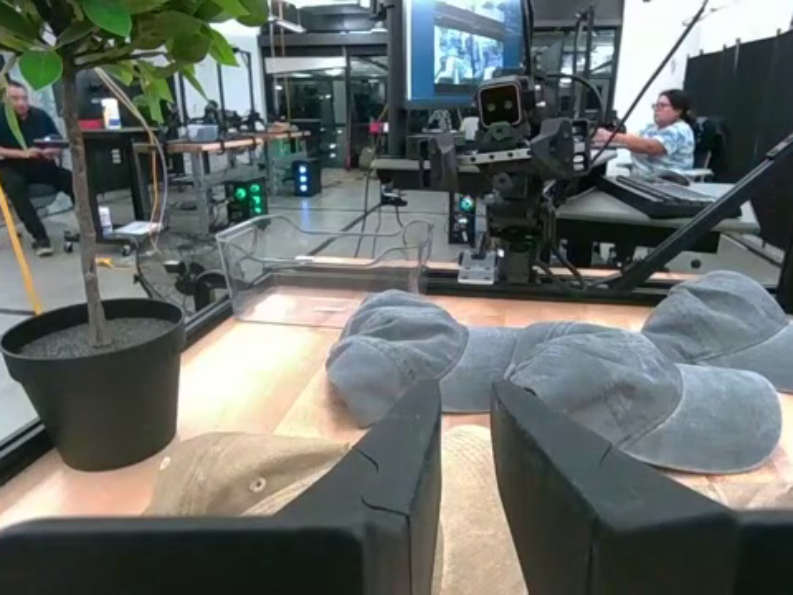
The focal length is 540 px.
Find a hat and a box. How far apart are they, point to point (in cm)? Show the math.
Hat: pixel (689, 418), depth ≈ 39.0 cm
Box: pixel (303, 273), depth ≈ 63.2 cm
Difference in the image plane ≈ 35.2 cm
Depth difference = 63.2 − 39.0 = 24.2 cm
Straight-line distance = √(difference in the image plane² + depth difference²) = √(35.2² + 24.2²) = 42.7 cm
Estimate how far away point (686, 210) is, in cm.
93.4
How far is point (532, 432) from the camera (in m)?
0.08
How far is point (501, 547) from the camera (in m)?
0.29
